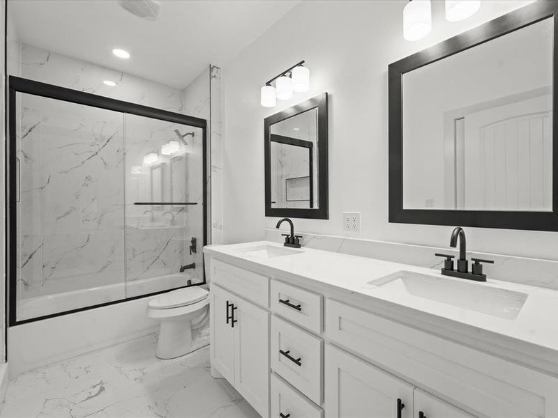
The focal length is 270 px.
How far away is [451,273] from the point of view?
0.99m

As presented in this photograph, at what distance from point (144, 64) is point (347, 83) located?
2.24 metres

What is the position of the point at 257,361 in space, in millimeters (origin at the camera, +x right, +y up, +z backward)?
(-103, -733, -1323)

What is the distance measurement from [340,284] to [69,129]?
2850 mm

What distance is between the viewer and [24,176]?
93.7 inches

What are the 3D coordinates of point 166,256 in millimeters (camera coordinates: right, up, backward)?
(-1185, -499, -2960)

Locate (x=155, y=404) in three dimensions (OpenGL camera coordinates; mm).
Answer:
(-698, -1110, -1590)

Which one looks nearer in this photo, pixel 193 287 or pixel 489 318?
pixel 489 318

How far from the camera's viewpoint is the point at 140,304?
253 centimetres

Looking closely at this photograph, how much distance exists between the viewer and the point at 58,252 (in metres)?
2.54

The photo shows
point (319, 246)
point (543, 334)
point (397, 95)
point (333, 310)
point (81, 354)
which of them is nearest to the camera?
point (543, 334)

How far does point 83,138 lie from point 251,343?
8.22 feet

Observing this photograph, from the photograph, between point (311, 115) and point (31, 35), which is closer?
point (311, 115)

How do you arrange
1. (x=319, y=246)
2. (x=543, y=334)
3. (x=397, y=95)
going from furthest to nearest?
(x=319, y=246) → (x=397, y=95) → (x=543, y=334)

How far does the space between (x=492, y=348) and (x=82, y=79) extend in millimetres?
3567

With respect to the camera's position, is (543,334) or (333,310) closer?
(543,334)

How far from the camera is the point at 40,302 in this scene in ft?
7.79

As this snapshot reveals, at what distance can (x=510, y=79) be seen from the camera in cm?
96

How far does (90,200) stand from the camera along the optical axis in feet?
8.79

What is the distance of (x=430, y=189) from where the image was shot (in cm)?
120

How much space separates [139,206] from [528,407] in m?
3.05

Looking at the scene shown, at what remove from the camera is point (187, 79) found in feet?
10.2

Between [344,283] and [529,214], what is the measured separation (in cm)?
70
